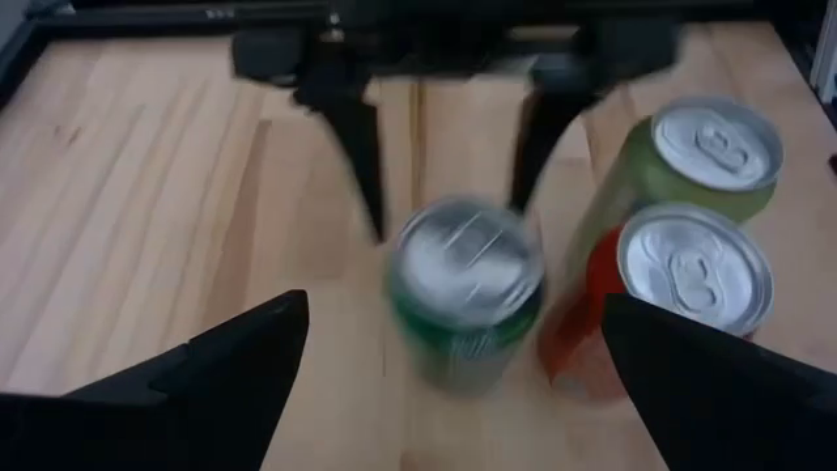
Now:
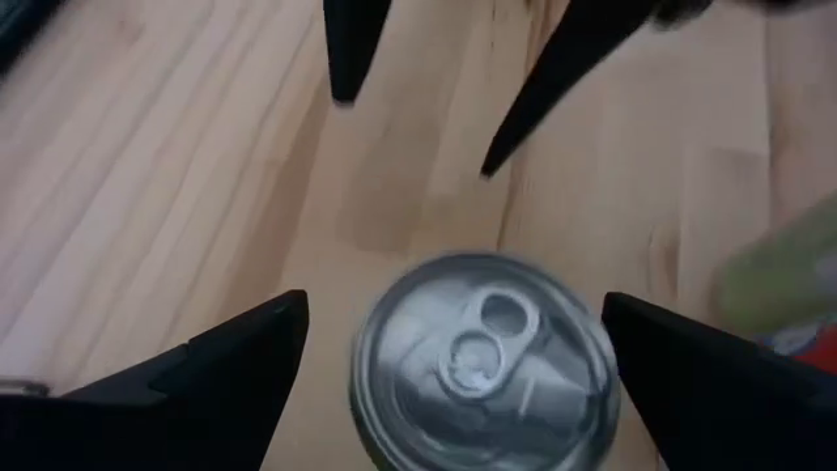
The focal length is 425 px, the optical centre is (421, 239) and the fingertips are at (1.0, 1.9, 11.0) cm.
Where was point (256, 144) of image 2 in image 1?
[201, 214]
